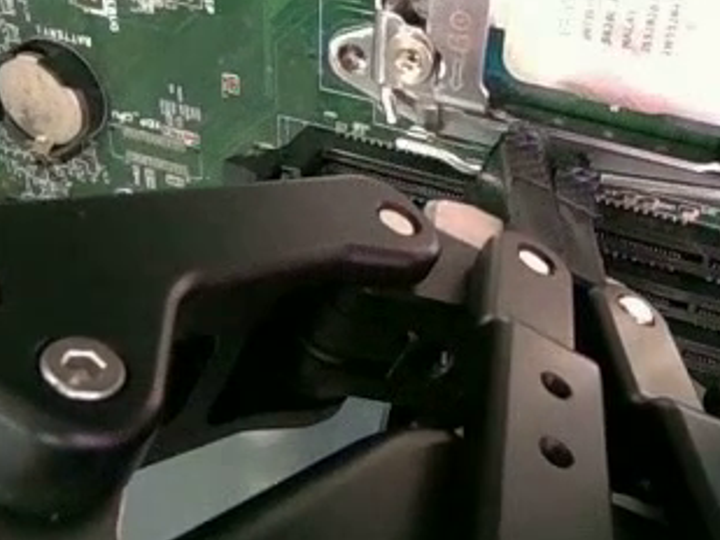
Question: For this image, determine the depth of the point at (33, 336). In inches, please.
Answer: The depth is 2.9 inches.

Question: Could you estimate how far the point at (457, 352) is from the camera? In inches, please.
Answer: 4.2 inches from the camera.

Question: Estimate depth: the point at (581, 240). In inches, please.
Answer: Roughly 5.2 inches from the viewpoint.

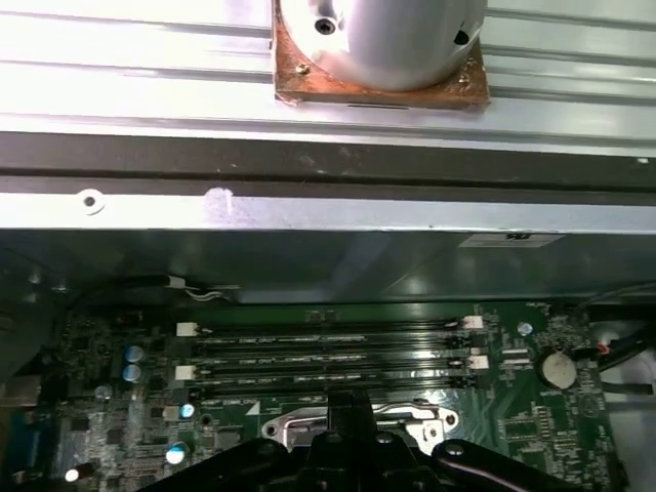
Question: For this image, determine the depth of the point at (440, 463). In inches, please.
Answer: The depth is 4.1 inches.

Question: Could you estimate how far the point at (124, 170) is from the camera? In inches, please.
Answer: 2.9 inches from the camera.

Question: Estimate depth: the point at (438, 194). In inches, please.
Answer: Roughly 3.3 inches from the viewpoint.

